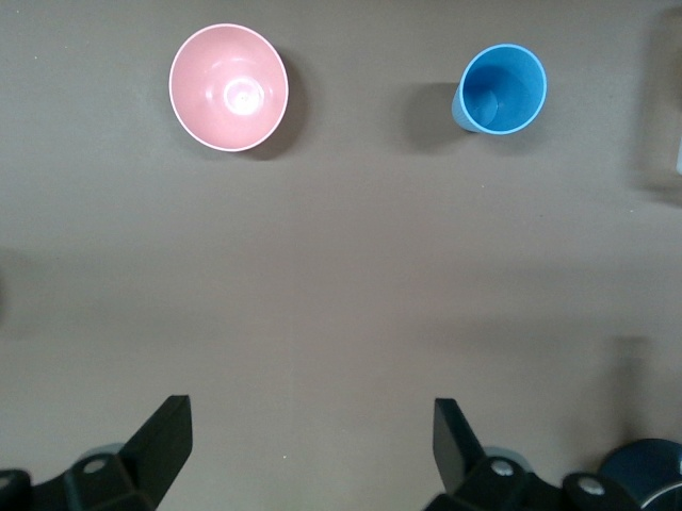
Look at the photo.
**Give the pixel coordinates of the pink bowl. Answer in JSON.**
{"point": [229, 87]}

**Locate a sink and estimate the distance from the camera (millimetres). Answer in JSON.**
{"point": null, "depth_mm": null}

